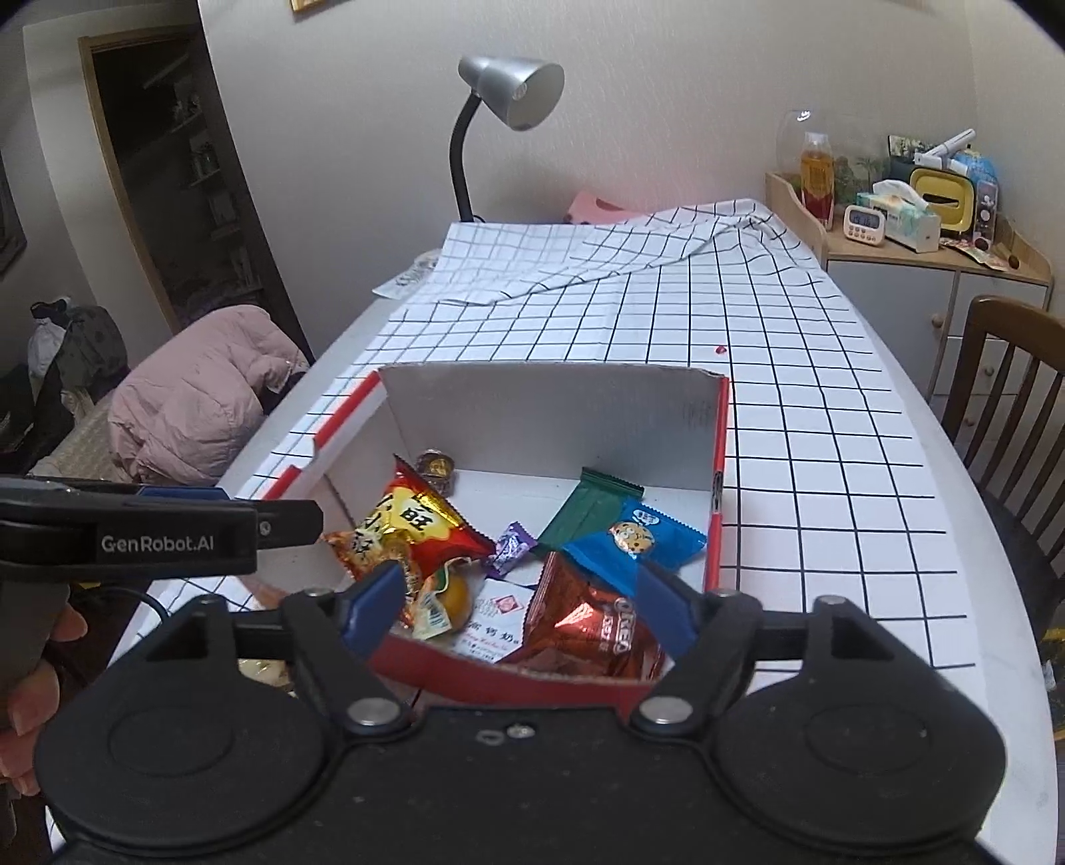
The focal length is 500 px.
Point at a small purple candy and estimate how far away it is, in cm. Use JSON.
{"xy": [508, 546], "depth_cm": 35.1}
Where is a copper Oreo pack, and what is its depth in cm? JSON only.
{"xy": [585, 625], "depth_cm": 25.1}
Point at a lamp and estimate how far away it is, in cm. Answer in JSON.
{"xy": [513, 94], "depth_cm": 62.2}
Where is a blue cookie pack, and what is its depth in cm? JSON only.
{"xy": [633, 541], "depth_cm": 30.0}
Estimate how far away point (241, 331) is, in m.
1.03
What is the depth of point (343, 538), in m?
0.33
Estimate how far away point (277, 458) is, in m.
0.53
